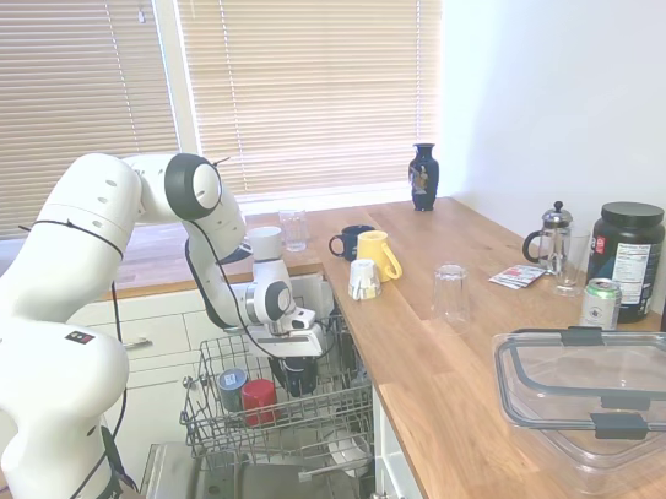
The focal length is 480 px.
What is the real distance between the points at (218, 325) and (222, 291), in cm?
8.0
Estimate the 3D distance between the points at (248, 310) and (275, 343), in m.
0.184
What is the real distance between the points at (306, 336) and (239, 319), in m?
0.184
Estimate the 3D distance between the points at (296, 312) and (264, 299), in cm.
15.3
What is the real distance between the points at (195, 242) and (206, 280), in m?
0.116
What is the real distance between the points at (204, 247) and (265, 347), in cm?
39.4
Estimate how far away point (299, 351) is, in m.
1.189
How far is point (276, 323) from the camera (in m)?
1.152
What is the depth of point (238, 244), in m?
0.913
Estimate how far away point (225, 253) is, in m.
0.915
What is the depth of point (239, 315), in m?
1.055
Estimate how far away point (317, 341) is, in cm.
116.4
